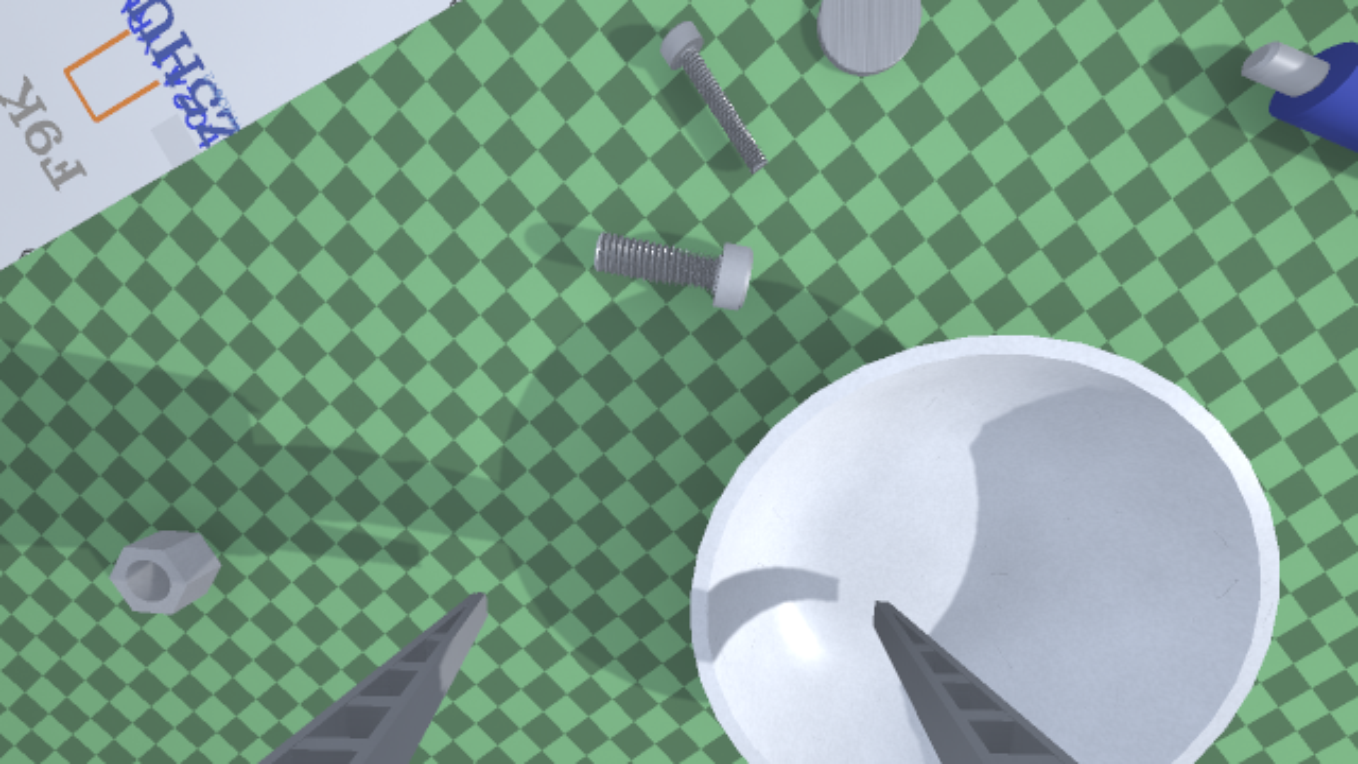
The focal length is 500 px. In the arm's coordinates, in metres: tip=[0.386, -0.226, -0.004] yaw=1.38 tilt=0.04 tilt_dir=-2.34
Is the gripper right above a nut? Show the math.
Nut: pixel (181, 563)
Where the gripper would land: (681, 579)
Gap right in the picture ≈ -0.115 m
Gap up in the picture ≈ 0.003 m
Picture right, in the arm's axes = (cos(yaw), sin(yaw)) = (cos(1.38), sin(1.38)) = (0.190, 0.982)
Picture up, in the arm's axes = (-sin(yaw), cos(yaw)) = (-0.982, 0.190)
Move = gap right × picture right + gap up × picture up = -0.115 × (0.190, 0.982) + 0.003 × (-0.982, 0.190) = (-0.025, -0.112) m
Target = tip + move = (0.386, -0.226) + (-0.025, -0.112) = (0.361, -0.338) m
Length of the move = √((-0.025)² + (-0.112)²) = 0.115 m
Lined up (within 0.02 m)? 0.115 ≥ 0.02, so no
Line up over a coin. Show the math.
Coin: pixel (866, 32)
Where the gripper would land: (681, 579)
Gap right in the picture ≈ 0.032 m
Gap up in the picture ≈ 0.114 m
Picture right, in the arm's axes = (cos(yaw), sin(yaw)) = (cos(1.38), sin(1.38)) = (0.190, 0.982)
Picture up, in the arm's axes = (-sin(yaw), cos(yaw)) = (-0.982, 0.190)
Move = gap right × picture right + gap up × picture up = 0.032 × (0.190, 0.982) + 0.114 × (-0.982, 0.190) = (-0.106, 0.053) m
Target = tip + move = (0.386, -0.226) + (-0.106, 0.053) = (0.280, -0.173) m
Length of the move = √((-0.106)² + 0.053²) = 0.119 m
Lined up before the move (within 0.02 m)? 0.119 ≥ 0.02, so no
